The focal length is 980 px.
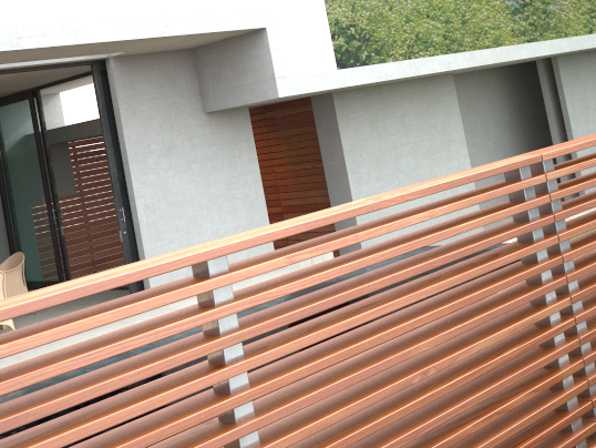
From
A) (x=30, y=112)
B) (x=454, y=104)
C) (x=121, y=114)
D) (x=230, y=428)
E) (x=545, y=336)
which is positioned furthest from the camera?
(x=454, y=104)

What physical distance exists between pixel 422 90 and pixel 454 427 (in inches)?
546

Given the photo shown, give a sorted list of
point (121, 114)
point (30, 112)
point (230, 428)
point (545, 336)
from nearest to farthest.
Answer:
point (230, 428)
point (545, 336)
point (121, 114)
point (30, 112)

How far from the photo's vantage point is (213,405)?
2900 mm

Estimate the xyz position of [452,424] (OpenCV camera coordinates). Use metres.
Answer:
(0.55, 0.71, 3.80)

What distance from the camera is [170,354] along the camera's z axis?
9.28ft

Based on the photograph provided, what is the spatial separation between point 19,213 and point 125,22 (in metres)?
6.43

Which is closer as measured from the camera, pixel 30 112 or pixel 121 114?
pixel 121 114

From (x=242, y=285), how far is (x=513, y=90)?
10930 millimetres

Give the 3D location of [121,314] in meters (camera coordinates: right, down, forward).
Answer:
(-0.48, 0.24, 2.67)

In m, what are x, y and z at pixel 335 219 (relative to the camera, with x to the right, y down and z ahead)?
(0.12, -0.02, 3.31)

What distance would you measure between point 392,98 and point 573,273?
12.5 meters

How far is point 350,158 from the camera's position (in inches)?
619

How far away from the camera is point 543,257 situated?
168 inches

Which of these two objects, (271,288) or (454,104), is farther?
(454,104)

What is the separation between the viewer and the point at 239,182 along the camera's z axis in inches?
551

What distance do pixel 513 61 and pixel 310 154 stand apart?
13.8 ft

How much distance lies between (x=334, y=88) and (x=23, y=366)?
36.1ft

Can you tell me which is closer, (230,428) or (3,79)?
(230,428)

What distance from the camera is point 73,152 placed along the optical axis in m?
18.1

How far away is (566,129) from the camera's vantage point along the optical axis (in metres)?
20.7

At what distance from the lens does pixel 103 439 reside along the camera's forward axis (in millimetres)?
2736

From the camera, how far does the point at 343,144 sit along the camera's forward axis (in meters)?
15.6
